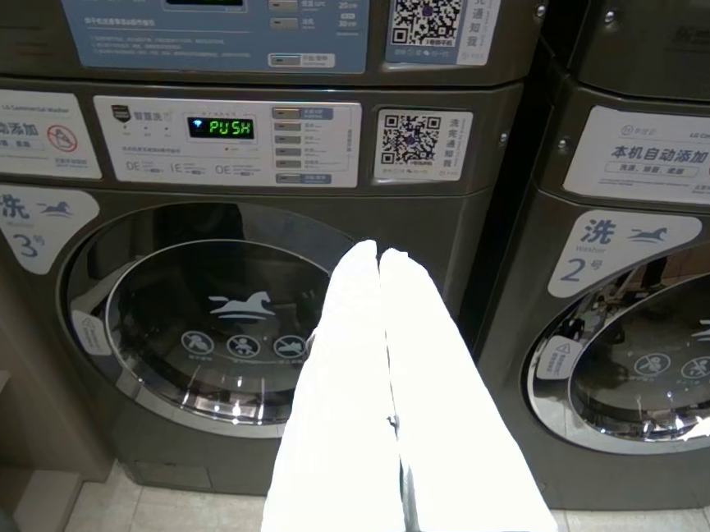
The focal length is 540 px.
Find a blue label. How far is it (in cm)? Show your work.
Location: (213, 35)
Edge pixels: (73, 36), (367, 36)
Apparent size = 367 - 73 = 294 px
Actual size ≈ 27.7 cm
Distance from the camera = focal length × actual size / apparent size = 540 × 27.7 / 294 = 50.9 cm
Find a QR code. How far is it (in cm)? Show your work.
Location: (421, 31)
Edge pixels: (391, 23), (459, 23)
Apparent size = 459 - 391 = 68 px
Actual size ≈ 6.2 cm
Distance from the camera = focal length × actual size / apparent size = 540 × 6.2 / 68 = 49.2 cm
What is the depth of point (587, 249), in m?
0.68
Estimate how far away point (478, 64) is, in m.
0.53
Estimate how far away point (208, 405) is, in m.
0.98
